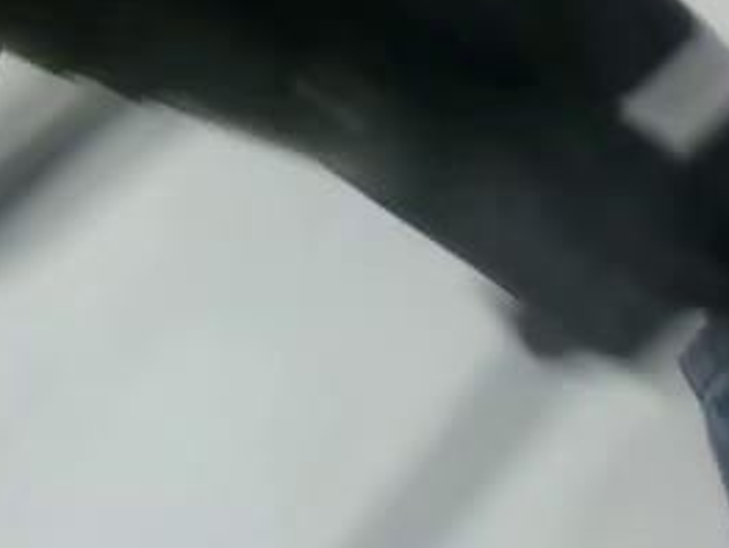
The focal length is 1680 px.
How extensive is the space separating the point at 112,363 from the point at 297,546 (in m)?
0.142

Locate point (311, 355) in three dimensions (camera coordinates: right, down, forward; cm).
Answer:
(-1.7, 2.6, 54.3)

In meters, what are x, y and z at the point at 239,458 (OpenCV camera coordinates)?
(-0.041, 0.061, 0.552)

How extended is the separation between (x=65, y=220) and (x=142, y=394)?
0.114 meters

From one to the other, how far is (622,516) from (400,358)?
4.02 inches

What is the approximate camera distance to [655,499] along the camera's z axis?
427 mm

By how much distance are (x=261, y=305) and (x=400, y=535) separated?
0.116 metres

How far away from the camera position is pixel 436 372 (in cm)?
49.9

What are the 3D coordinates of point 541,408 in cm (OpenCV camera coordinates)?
(4.8, 3.7, 46.4)

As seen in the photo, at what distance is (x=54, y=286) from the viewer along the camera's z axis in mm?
676

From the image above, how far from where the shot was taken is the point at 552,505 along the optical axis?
0.449 metres

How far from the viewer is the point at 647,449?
1.424 ft

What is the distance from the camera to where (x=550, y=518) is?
449 millimetres

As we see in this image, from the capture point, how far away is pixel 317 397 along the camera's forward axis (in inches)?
21.00

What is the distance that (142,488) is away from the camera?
58.5 centimetres

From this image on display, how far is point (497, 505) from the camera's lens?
0.464 metres
